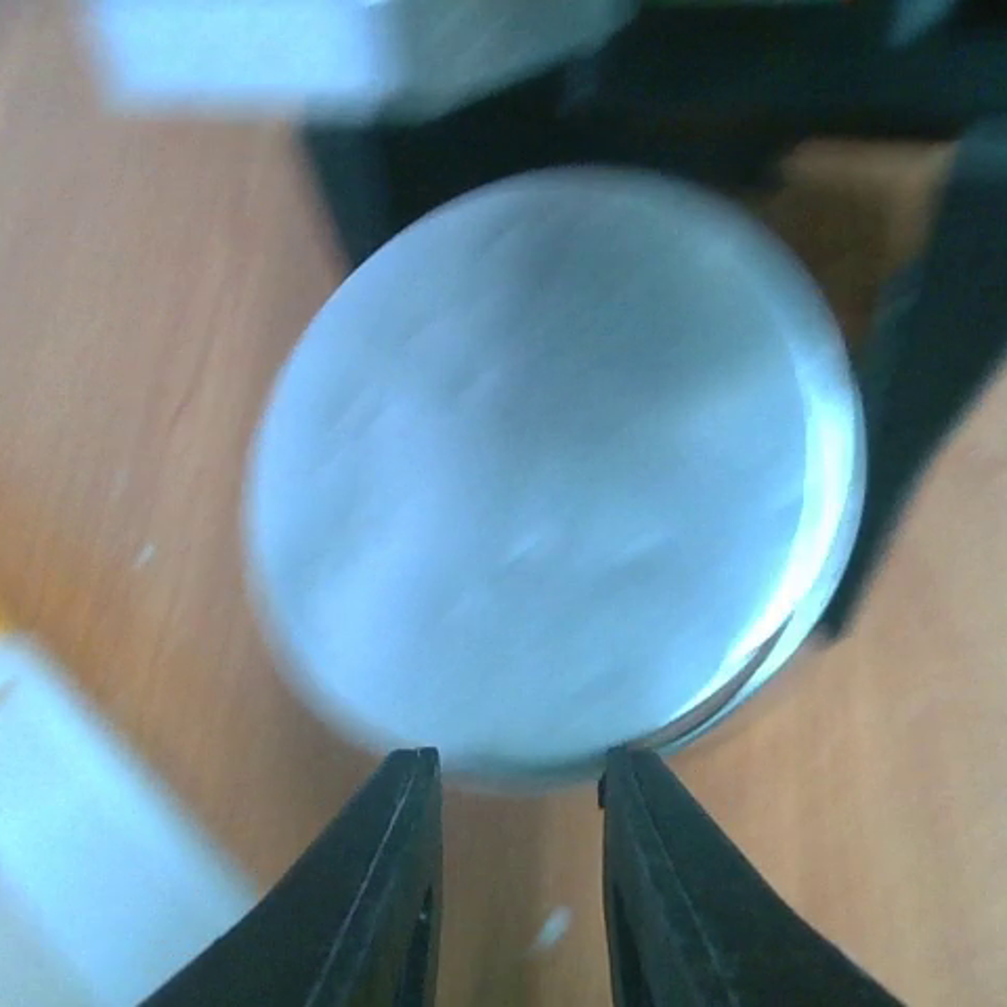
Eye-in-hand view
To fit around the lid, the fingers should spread 8.5 centimetres.
